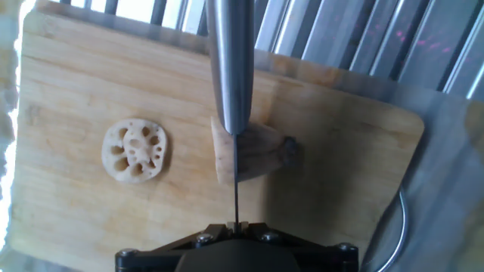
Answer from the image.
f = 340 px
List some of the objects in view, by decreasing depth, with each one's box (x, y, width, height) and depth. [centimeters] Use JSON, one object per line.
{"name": "wooden cutting board", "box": [9, 12, 415, 258], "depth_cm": 29.0}
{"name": "lotus root piece", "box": [101, 119, 66, 65], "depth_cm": 28.8}

